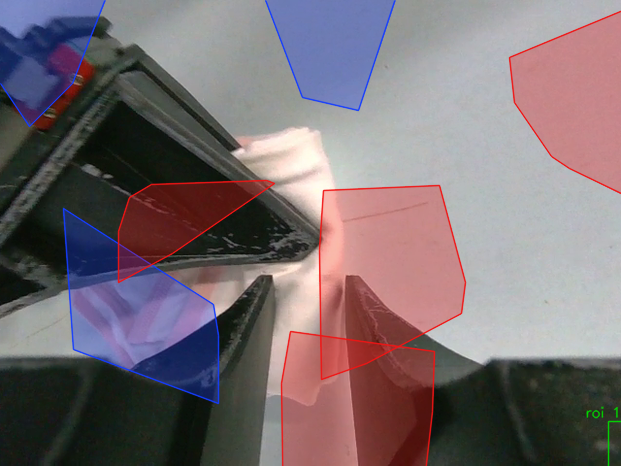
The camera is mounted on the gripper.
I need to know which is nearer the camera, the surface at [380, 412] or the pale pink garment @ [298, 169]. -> surface at [380, 412]
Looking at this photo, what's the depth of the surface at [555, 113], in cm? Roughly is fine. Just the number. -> 13
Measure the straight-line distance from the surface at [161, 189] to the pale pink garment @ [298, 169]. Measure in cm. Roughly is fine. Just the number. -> 5
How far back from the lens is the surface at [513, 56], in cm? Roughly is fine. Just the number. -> 13
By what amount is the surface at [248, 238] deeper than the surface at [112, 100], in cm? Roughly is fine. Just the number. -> 4
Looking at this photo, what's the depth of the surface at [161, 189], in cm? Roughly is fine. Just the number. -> 12
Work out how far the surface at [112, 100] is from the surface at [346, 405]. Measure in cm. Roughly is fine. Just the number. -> 13
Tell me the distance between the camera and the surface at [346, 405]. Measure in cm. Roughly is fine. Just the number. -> 16
